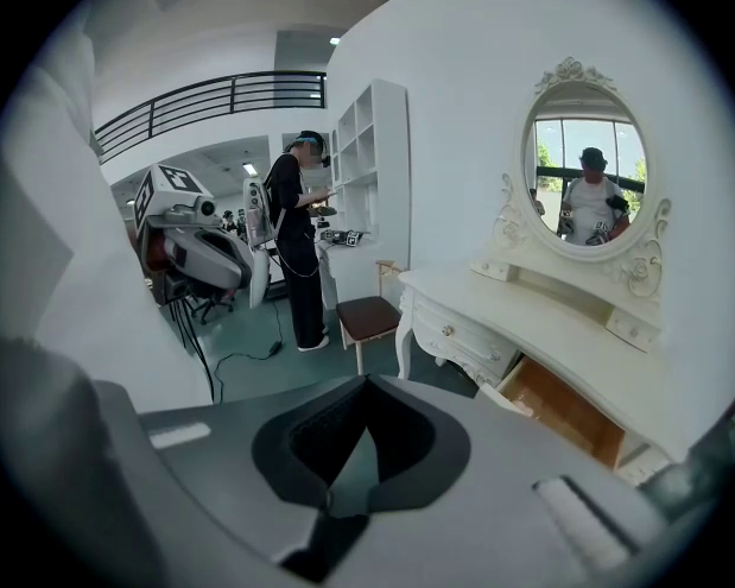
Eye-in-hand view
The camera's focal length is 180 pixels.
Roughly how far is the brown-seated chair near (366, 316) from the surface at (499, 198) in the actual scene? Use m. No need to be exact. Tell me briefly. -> The distance is about 0.93m.
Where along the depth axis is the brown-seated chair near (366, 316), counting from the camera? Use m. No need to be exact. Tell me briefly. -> That's 1.10m.
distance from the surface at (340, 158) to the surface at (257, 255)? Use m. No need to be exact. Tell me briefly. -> They're about 1.24m apart.
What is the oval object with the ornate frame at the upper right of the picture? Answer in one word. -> Mirror
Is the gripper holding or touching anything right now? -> No, the gripper does not appear to be holding or touching anything.
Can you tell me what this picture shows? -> A fisheye view over a dark gripper shows a white room with an ornate vanity table that has an open drawer, a chair with a dark seat, and a person in dark clothes standing by white shelves.
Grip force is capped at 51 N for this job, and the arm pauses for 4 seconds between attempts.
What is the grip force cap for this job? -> The grip force is capped at 51 N.
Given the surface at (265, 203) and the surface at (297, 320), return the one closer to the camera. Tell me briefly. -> The surface at (265, 203) is closer.
